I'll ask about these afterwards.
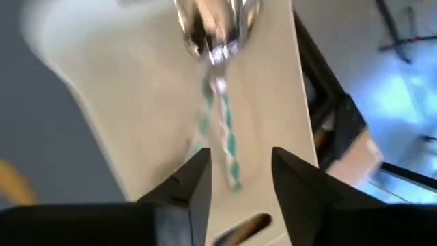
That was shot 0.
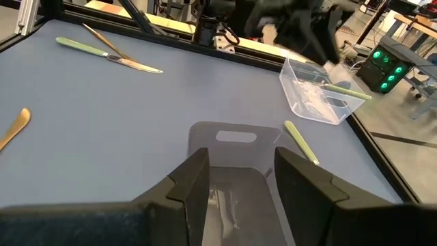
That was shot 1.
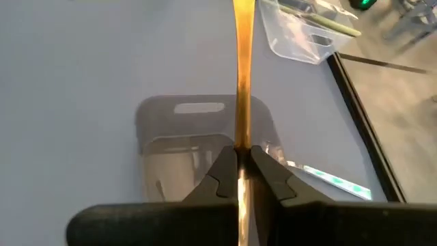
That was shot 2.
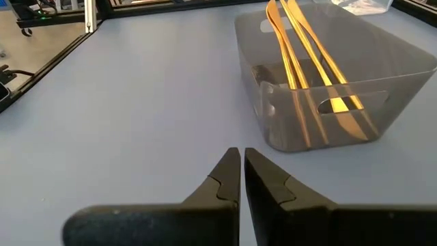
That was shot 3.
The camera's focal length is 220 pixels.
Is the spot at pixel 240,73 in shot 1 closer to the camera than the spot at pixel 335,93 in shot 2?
no
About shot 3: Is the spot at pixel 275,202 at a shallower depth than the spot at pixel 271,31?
yes
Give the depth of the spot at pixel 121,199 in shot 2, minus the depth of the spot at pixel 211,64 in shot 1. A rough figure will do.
-0.33 meters
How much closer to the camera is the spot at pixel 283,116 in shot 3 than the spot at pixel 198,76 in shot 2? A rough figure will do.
0.15 meters
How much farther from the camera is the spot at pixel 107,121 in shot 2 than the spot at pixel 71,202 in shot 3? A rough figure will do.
0.05 meters
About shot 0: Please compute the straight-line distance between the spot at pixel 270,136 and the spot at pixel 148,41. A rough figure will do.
0.13 meters
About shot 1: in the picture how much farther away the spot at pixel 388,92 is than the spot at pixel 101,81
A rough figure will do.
2.54 meters
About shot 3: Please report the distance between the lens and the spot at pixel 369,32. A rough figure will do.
0.24 meters
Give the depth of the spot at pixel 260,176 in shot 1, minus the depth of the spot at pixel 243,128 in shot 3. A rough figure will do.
0.08 meters
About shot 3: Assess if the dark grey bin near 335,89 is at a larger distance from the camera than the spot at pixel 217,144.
no
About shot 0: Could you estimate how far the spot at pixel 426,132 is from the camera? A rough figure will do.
1.86 meters
